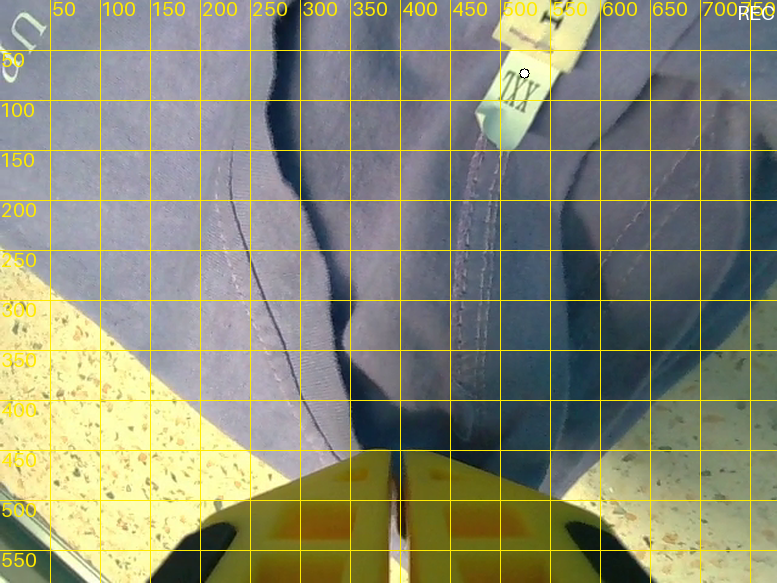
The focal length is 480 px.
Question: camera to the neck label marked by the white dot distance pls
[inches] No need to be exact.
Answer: 3 inches

